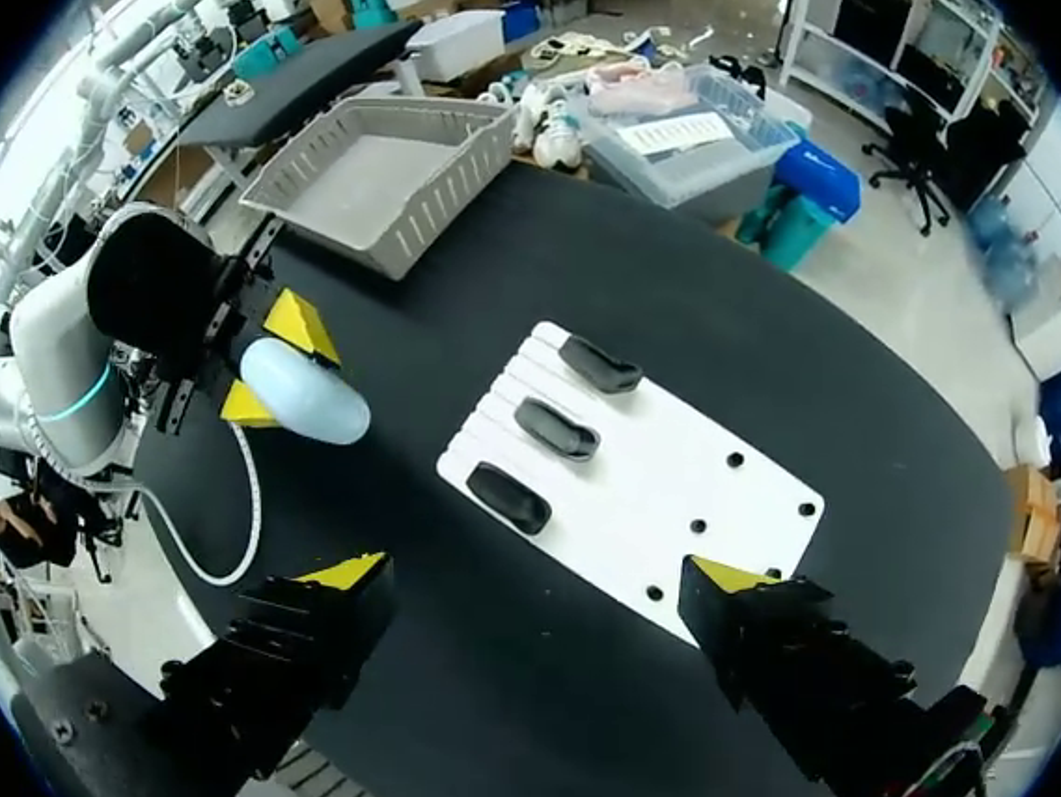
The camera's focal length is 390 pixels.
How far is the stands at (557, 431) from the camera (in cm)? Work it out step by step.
Physical size ≈ 6.7 cm
Edge pixels: (516, 407), (593, 453)
Size in pixels = sqrt((593 - 516)^2 + (453 - 407)^2) = 90 px
Depth = focal length * physical size / size in pixels = 390 * 6.7 / 90 = 29.0 cm
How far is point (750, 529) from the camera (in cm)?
27.0
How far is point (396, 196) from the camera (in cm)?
42.5
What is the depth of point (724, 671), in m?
0.067
